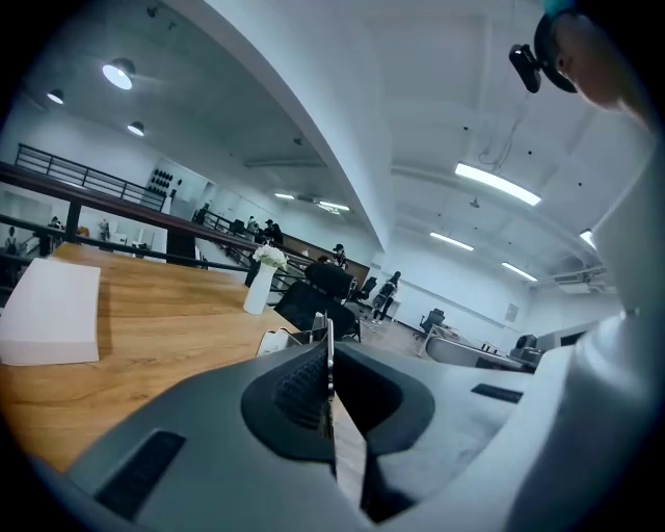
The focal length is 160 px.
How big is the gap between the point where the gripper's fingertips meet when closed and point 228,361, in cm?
43.4

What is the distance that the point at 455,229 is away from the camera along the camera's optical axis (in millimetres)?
3946

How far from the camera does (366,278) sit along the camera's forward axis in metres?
5.621

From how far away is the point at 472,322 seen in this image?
393.2 centimetres

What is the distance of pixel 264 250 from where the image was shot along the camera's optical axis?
61.6 cm

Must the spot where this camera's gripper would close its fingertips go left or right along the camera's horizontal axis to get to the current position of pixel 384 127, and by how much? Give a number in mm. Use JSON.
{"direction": "right", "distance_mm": 907}

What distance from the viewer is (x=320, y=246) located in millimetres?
6119

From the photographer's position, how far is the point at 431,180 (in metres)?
2.632

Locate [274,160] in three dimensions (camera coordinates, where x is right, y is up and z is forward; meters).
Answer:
(-1.874, 3.534, 4.474)

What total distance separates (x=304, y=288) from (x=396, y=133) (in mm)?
3111

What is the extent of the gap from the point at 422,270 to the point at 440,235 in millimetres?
1564

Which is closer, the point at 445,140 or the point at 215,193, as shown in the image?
the point at 445,140

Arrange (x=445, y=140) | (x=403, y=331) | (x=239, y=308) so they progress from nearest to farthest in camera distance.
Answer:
(x=239, y=308)
(x=445, y=140)
(x=403, y=331)

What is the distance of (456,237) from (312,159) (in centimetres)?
481.0

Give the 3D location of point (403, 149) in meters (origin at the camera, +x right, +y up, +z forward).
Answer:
(1.419, 2.306, 2.490)

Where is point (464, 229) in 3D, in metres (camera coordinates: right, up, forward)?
(3.900, 1.094, 3.699)

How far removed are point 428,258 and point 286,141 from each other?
18.392ft

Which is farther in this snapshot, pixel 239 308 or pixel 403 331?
pixel 403 331

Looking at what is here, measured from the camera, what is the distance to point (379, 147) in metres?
2.221

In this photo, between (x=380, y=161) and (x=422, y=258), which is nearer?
(x=380, y=161)

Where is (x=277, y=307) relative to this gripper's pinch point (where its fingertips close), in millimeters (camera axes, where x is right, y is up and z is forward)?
(-365, -219, 894)

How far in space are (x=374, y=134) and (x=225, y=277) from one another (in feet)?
8.807

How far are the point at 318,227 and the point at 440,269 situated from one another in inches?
187.73

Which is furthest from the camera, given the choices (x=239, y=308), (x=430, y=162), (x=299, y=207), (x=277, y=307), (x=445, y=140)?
(x=299, y=207)

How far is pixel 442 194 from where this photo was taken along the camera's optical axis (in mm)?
3007

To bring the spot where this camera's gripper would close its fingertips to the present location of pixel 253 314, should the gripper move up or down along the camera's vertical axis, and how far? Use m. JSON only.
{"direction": "down", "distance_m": 0.166}

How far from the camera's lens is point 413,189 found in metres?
3.387
